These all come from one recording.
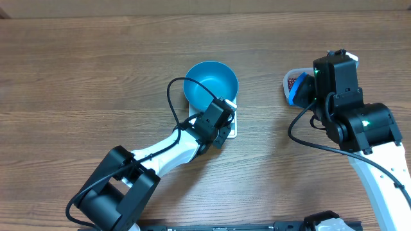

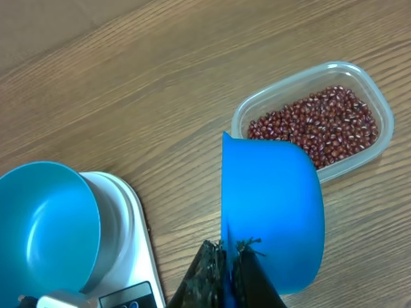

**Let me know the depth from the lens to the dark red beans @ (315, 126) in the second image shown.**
approximately 12.7 in

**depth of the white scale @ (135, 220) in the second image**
approximately 14.9 in

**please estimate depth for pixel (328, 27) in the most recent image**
approximately 15.8 in

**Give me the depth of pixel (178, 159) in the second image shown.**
approximately 16.2 in

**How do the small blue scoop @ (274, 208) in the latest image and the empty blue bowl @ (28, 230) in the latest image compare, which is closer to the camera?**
the small blue scoop

